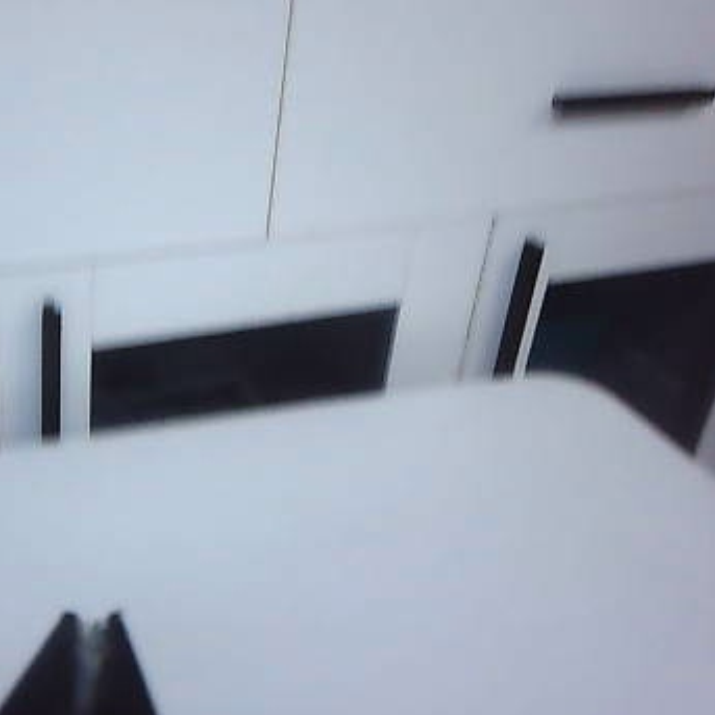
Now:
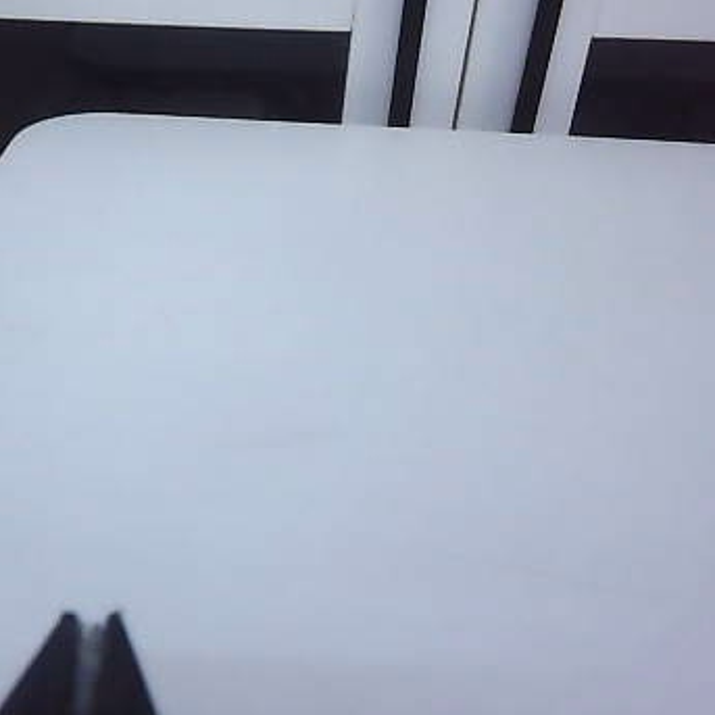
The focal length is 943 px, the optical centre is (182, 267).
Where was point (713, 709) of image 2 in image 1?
out of view
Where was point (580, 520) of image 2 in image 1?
out of view
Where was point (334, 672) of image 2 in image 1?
out of view
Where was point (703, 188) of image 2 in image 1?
[182, 490]
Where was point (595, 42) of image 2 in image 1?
[94, 354]
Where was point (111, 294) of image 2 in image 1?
out of view
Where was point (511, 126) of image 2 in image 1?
[42, 423]
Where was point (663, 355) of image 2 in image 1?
out of view
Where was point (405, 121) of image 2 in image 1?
out of view
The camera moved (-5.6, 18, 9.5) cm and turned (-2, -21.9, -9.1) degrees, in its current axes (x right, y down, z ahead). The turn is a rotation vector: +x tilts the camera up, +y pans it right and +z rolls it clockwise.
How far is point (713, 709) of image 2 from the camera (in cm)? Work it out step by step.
In image 1: out of view, so can't triangulate
Estimated depth ≈ 22.1 cm
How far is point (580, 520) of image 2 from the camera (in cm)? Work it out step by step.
In image 1: out of view, so can't triangulate
Estimated depth ≈ 27.4 cm
